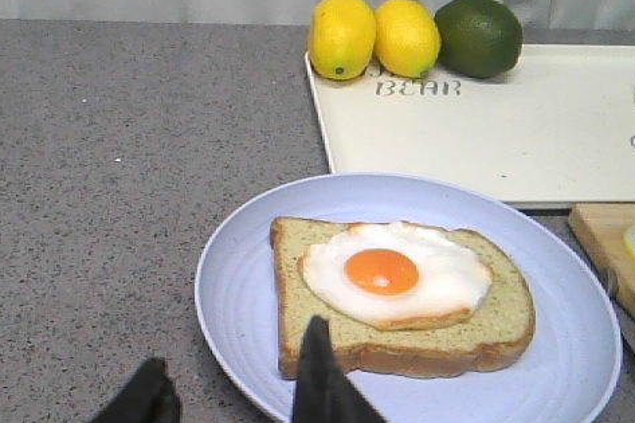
the fried egg grasp width (cm): 10.4
farther of the tray seen at <551, 133> and the bread: tray
distance camera to the fried egg (cm): 36.1
lens-to-plate seen at <477, 422> distance (cm): 32.9
